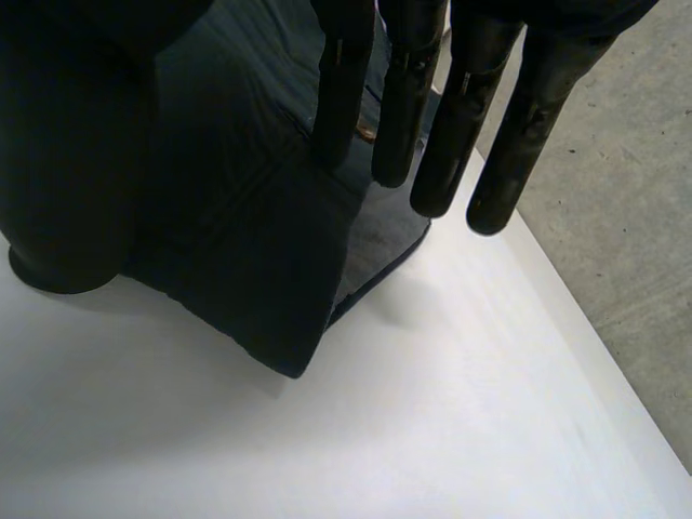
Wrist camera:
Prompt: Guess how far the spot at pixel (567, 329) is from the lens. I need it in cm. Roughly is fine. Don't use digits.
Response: Thirty-nine centimetres.

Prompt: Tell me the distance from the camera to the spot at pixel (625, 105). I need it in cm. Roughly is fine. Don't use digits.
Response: Fifty-two centimetres.

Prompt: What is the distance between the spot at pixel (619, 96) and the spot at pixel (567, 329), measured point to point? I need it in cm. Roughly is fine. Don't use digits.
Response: Thirty-three centimetres.

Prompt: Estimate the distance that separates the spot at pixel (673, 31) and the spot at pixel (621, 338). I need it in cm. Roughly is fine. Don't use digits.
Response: Thirty-seven centimetres.

